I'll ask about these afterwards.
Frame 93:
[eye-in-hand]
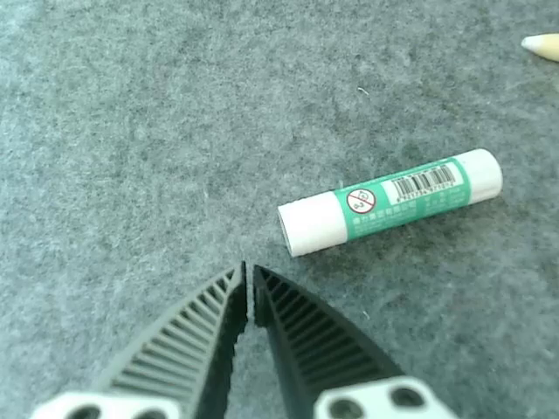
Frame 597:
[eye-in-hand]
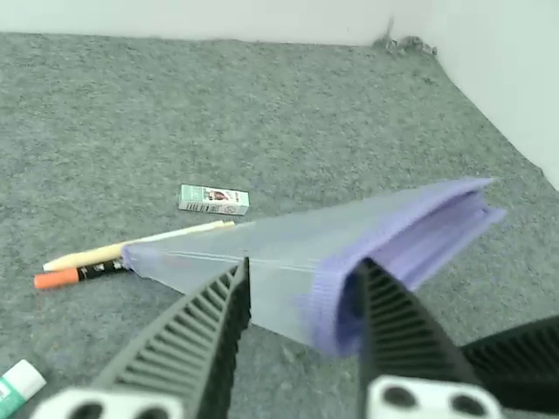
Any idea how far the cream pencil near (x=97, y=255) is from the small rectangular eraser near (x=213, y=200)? 4.0in.
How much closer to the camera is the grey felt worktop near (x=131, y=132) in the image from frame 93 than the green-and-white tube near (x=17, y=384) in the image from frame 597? 1.7in.
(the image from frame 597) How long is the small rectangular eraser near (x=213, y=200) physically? 2.4in.
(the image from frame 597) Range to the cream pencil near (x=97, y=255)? 11.2in.
